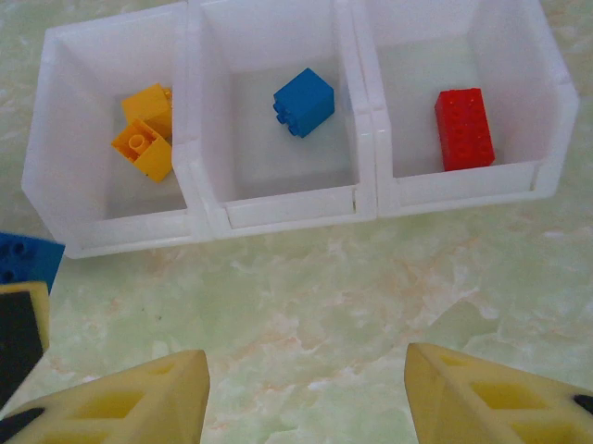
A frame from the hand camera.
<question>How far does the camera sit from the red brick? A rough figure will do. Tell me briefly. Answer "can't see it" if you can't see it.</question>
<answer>Seen from the camera, the red brick lies at a depth of 0.27 m.</answer>
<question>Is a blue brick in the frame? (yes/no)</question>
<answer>yes</answer>
